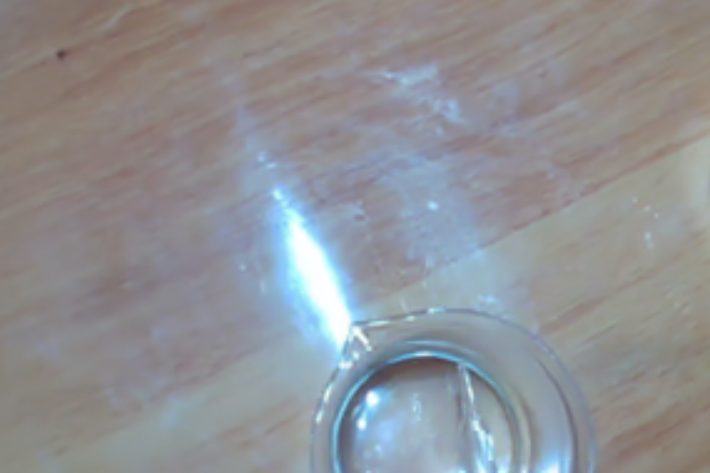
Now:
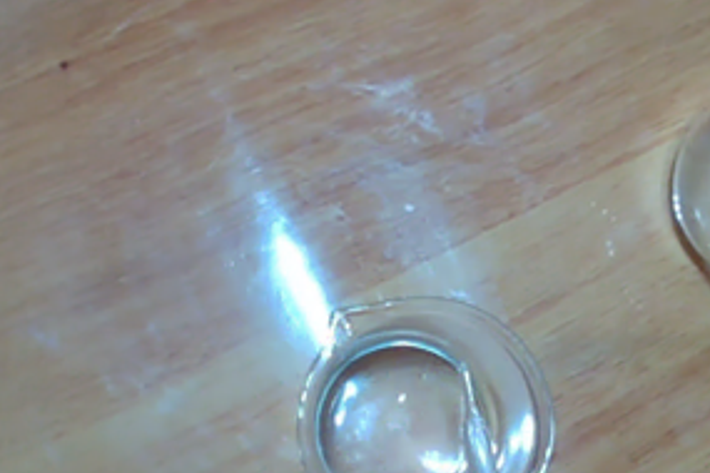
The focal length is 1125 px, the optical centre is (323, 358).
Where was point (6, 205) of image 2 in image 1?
[1, 205]
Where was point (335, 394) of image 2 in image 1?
[354, 407]
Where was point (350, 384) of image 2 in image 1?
[371, 395]
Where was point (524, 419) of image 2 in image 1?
[558, 434]
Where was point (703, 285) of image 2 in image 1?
out of view
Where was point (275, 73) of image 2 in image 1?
[288, 60]
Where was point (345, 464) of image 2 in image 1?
out of view
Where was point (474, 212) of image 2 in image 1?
[504, 210]
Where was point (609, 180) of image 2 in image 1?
[651, 173]
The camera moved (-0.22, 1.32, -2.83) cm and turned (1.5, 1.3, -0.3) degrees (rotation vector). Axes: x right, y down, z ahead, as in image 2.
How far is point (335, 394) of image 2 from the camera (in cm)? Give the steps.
Same point in image 1: (354, 407)
Lens distortion: small
Without the rotation = (354, 407) rotated by (-1.5, -1.3, 0.3) degrees = (328, 437)
Shift in y = 437 − 394 = 43 px
Pixels from centre = 437 − 358 = 79 px
Depth = (focal length × move down − pixels from centre × move ahead) / shift = (1125 × 1.32 − 79 × (-2.83)) / 43 = (1485 − (-223.57)) / 43 = 1708.57 / 43 = 39.7 cm
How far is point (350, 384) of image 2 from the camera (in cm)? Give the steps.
Same point in image 1: (371, 395)
Lens distortion: small
Without the rotation = (371, 395) rotated by (-1.5, -1.3, 0.3) degrees = (345, 425)
Shift in y = 425 − 384 = 41 px
Pixels from centre = 425 − 358 = 67 px
Depth = (focal length × move down − pixels from centre × move ahead) / shift = (1125 × 1.32 − 67 × (-2.83)) / 41 = (1485 − (-189.61)) / 41 = 1674.61 / 41 = 40.8 cm
